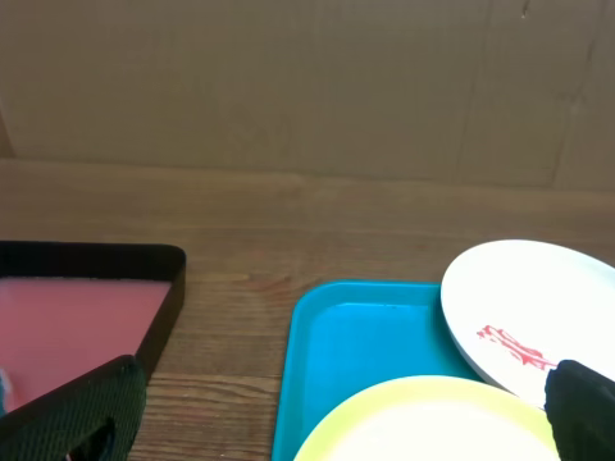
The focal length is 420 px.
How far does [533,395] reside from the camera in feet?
0.880

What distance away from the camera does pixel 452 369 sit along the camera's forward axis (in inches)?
11.72

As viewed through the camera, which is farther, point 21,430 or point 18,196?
point 18,196

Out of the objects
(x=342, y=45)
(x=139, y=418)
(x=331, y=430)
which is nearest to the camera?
(x=139, y=418)

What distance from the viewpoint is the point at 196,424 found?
270 mm

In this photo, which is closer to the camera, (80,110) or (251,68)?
(251,68)

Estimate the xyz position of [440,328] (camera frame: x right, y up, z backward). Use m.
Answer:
(0.110, -0.081, -0.335)

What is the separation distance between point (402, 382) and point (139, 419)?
20.4cm

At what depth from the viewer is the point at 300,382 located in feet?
0.953

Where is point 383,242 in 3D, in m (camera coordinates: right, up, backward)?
(0.085, -0.013, -0.454)

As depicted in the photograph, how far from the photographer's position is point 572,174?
0.578 metres

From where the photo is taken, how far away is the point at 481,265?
0.357 metres

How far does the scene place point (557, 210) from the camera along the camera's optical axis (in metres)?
0.522

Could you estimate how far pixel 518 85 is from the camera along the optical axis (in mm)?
529

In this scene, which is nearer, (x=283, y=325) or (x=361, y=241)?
(x=283, y=325)

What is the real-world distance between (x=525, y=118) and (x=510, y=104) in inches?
1.22

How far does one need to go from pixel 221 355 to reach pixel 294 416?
0.081m

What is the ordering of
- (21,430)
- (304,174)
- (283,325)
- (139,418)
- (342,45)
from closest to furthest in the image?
(21,430), (139,418), (283,325), (342,45), (304,174)

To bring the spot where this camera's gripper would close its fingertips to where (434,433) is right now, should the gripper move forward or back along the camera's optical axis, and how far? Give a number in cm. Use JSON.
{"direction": "forward", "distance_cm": 15.7}

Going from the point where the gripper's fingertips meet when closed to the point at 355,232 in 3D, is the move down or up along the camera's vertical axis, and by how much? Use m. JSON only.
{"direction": "up", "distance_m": 0.032}

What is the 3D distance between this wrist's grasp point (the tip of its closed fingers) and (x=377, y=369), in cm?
21.9

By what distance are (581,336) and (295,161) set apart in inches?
16.81

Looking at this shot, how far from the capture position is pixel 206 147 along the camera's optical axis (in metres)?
0.621

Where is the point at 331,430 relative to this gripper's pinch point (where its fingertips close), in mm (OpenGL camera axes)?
(6, -84, -148)

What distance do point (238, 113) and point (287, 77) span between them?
86 mm

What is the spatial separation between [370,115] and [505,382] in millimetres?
408

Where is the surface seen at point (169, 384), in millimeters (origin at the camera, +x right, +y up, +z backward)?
(-95, -107, -297)
